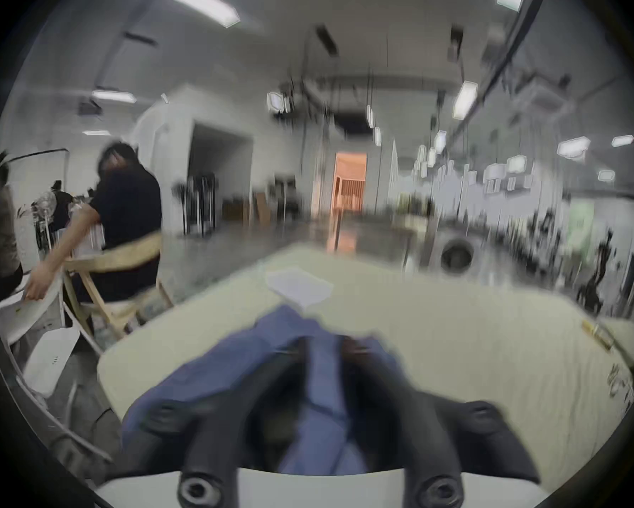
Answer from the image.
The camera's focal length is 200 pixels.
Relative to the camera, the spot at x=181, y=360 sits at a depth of 12.5 inches.
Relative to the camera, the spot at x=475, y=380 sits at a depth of 12.1 inches.
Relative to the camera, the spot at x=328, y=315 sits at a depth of 21.5 inches.
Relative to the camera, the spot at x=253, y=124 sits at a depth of 177.9 inches.
